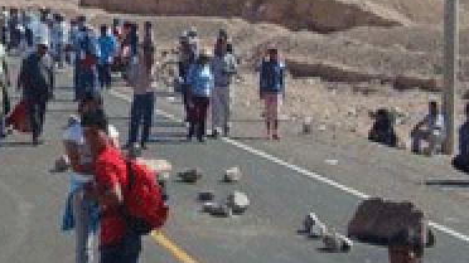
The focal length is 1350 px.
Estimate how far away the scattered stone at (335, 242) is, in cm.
1388.3
